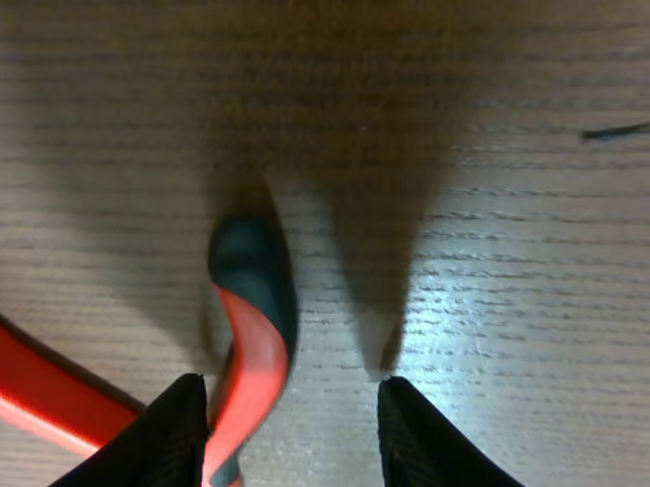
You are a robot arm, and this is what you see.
Input: Tell me which of the surface at 198,310 and the surface at 344,433 sits nearer to the lens.
Output: The surface at 198,310.
Input: Is the surface at 49,388 less than 150 mm out from the lens?
Output: Yes.
Input: Judge whether the surface at 473,349 lies more than 40 mm away from the camera.
Output: Yes.
Input: What's the 3D distance the surface at 473,349 to the surface at 381,405 in mm? Roughly is fine.
Output: 23 mm.
Input: Estimate the camera's range to the surface at 381,405. Use mm. Roughly is fine.
Output: 94 mm.
Input: Say the depth of the surface at 248,356. Use mm. Roughly is fine.
Output: 80 mm.
